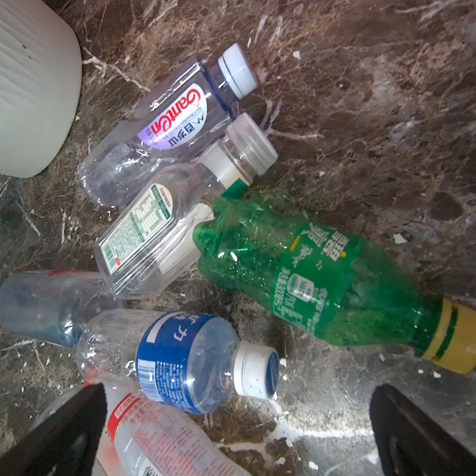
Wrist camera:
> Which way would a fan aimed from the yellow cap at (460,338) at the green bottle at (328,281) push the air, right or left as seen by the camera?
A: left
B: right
A
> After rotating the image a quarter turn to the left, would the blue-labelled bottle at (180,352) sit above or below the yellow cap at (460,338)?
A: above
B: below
B
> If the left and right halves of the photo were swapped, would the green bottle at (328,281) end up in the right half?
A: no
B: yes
A
